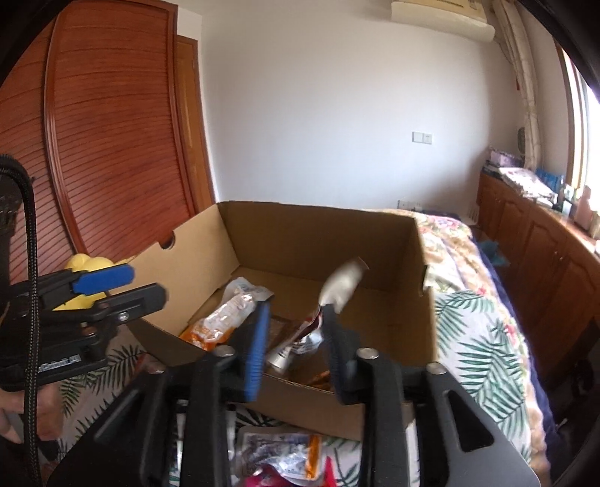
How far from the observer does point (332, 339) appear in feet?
0.292

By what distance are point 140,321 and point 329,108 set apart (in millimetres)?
1913

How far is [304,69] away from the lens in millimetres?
1455

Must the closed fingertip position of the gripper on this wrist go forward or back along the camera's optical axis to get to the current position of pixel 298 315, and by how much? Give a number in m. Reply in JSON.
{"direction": "forward", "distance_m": 0.175}

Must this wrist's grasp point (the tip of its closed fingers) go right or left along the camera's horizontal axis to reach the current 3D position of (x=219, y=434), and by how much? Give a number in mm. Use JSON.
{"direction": "left", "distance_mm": 20}

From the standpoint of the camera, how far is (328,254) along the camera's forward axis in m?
0.332

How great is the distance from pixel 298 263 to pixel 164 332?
247 mm

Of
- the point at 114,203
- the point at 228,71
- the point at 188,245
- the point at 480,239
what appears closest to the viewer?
the point at 188,245

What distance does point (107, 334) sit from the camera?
0.087 meters

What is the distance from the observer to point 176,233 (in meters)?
0.288

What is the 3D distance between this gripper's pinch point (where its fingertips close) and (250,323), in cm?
3.8

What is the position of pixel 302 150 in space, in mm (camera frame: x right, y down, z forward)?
(76, -836, 1847)

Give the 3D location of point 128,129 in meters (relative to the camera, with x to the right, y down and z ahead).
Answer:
(-0.705, -0.506, 0.699)

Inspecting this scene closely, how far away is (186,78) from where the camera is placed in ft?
4.825

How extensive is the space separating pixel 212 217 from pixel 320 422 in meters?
0.318

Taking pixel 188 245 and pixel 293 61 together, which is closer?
pixel 188 245

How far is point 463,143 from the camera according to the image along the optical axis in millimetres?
1372

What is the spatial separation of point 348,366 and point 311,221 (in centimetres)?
25.7

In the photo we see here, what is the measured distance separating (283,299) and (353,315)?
103 millimetres

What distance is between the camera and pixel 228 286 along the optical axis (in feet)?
1.122

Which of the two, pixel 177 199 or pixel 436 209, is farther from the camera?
pixel 436 209

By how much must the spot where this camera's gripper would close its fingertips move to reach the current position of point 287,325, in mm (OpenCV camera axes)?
(-9, 61, 151)

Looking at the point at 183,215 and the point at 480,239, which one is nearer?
the point at 183,215

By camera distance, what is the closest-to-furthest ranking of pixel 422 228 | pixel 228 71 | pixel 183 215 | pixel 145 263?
pixel 145 263
pixel 422 228
pixel 183 215
pixel 228 71

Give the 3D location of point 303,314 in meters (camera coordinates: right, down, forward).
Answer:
(0.014, 0.090, 0.305)

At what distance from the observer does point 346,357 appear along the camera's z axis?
76mm

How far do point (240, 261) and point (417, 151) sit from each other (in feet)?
5.868
